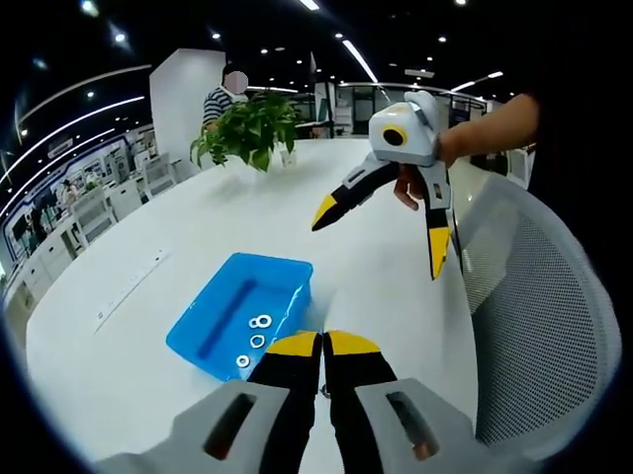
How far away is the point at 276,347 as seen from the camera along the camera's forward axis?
0.284ft

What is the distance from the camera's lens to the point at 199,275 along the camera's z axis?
323 millimetres

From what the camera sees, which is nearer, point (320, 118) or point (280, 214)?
point (280, 214)

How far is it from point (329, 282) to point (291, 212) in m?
0.249

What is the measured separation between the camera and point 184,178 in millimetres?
2450

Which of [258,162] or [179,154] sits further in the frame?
[179,154]

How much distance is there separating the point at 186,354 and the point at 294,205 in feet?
1.398

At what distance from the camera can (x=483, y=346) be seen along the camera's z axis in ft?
0.635

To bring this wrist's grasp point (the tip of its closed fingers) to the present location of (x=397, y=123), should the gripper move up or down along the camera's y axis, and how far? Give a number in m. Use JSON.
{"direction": "up", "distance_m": 0.173}

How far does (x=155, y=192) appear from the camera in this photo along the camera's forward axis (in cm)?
190.1

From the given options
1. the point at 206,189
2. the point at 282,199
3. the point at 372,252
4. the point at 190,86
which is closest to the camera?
the point at 372,252

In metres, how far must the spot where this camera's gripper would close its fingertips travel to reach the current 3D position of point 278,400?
0.069

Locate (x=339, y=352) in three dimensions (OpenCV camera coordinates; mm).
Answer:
(8, 51, 83)

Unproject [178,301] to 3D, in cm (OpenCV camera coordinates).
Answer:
(-22.9, 10.4, 26.8)

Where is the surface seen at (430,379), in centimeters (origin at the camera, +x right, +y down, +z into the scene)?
(11.5, 14.9, 15.9)

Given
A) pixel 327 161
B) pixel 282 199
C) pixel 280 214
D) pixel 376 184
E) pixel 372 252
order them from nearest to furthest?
pixel 376 184 → pixel 372 252 → pixel 280 214 → pixel 282 199 → pixel 327 161

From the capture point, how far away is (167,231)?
1.549 feet

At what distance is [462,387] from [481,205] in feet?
1.052

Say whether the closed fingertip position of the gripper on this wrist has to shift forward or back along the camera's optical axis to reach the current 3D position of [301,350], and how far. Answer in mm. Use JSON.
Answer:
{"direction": "back", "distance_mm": 28}

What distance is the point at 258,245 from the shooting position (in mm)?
388

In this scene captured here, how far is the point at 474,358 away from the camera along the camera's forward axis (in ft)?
0.535

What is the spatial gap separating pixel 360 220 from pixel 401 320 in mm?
254

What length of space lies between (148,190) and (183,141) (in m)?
0.983

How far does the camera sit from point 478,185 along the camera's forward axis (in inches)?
113.57

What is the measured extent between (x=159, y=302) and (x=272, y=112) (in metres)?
0.617

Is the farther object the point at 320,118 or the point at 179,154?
the point at 179,154

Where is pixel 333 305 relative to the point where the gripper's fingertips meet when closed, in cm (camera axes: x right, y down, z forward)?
(1.4, 3.0, 14.7)
